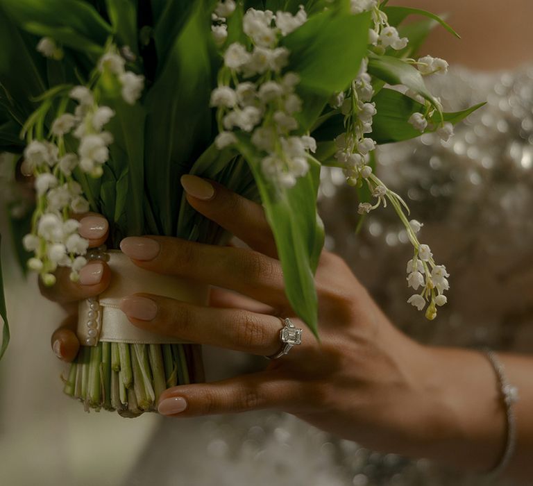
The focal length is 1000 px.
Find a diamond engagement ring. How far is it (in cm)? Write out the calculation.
Location: (287, 338)
Edge pixels: (275, 359), (293, 324)
Apparent span = √((293 - 275)² + (359 - 324)²) = 39 px
Actual span ≈ 1.5 cm
Depth = focal length · actual span / apparent span = 1000 · 1.5 / 39 = 38.5 cm
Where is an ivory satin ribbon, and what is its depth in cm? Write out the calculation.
Location: (127, 286)
Edge pixels: (78, 325), (205, 285)
Apparent span = √((205 - 78)² + (325 - 285)²) = 133 px
Actual span ≈ 5.0 cm
Depth = focal length · actual span / apparent span = 1000 · 5.0 / 133 = 37.6 cm
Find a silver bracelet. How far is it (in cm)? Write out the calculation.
Location: (509, 412)
Edge pixels: (495, 353), (506, 467)
Apparent span = √((506 - 495)² + (467 - 353)²) = 115 px
Actual span ≈ 5.9 cm
Depth = focal length · actual span / apparent span = 1000 · 5.9 / 115 = 51.3 cm
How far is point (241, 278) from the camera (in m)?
0.380
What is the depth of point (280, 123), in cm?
30.3
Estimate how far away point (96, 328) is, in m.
0.379
